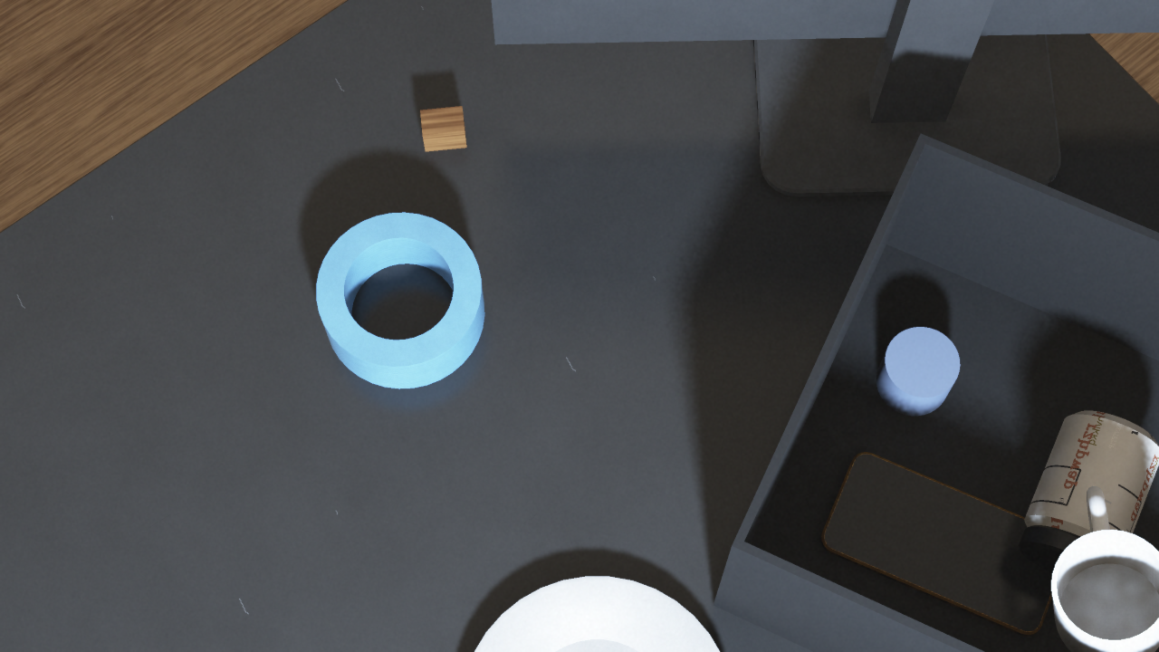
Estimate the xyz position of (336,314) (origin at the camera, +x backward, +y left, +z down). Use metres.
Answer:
(-1.314, 0.167, -0.008)

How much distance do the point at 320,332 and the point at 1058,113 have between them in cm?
56.8

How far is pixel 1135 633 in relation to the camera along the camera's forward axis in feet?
3.948

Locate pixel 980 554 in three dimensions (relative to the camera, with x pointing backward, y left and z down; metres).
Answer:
(-1.293, -0.272, 0.155)

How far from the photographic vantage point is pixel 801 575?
1.127 m

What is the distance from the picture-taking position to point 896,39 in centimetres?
129.1

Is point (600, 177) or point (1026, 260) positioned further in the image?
point (600, 177)

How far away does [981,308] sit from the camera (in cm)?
136.3

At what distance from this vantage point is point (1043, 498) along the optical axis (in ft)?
4.113

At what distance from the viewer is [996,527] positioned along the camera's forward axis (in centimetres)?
129.9

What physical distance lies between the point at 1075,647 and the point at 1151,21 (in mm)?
443

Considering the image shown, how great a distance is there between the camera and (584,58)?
56.54 inches

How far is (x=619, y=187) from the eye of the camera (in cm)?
139.9

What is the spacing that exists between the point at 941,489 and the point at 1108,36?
1051 mm

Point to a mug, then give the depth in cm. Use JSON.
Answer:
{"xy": [1106, 588], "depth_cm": 121.7}

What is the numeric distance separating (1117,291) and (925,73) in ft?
0.659

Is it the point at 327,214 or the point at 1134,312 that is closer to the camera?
the point at 1134,312

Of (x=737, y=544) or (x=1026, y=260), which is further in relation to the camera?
(x=1026, y=260)
